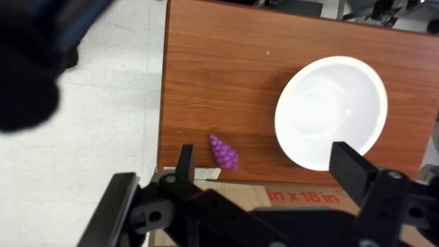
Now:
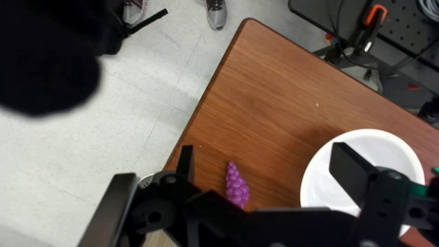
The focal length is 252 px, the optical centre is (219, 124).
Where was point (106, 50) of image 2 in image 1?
[67, 65]
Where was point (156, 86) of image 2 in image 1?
[129, 78]
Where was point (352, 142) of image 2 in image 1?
[309, 76]
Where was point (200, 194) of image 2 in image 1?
on the gripper
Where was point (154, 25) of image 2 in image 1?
[100, 20]
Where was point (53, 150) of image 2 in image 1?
[66, 172]
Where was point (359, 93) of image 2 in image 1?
[303, 25]
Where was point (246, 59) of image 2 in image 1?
[185, 38]
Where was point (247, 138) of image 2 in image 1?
[217, 108]
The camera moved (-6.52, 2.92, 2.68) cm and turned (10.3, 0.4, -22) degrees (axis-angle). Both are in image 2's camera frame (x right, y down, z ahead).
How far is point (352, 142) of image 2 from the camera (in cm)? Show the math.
Match in image 1: (309, 76)
Lens distortion: small
Corrected for the turn = (309, 76) rotated by (-10.3, -0.4, 22) degrees = (309, 157)
Shift in x = 309 - 352 = -43 px
Pixels from centre = 309 - 219 = 90 px
Depth = (focal length * move right - pixels from centre * move ahead) / shift = (252 * (-6.52) - 90 * 2.68) / (-43) = (-1643.04 - 241.2) / (-43) = -1884.24 / (-43) = 43.8 cm
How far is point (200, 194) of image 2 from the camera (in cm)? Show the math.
Match in image 1: it moves with the camera, so can't triangulate
Estimated depth ≈ 9.5 cm
